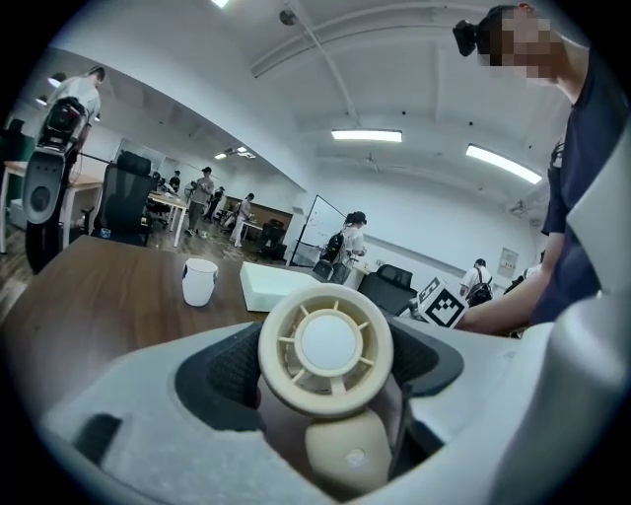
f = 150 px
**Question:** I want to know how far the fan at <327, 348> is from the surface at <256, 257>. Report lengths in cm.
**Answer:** 368 cm

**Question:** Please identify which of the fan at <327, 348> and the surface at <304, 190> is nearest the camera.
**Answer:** the fan at <327, 348>

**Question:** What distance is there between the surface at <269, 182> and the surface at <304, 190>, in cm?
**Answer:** 150 cm

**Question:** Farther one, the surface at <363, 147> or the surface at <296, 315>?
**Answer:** the surface at <363, 147>

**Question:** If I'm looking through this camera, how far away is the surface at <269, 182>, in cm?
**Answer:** 455 cm

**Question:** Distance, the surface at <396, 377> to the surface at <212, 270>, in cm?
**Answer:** 36 cm

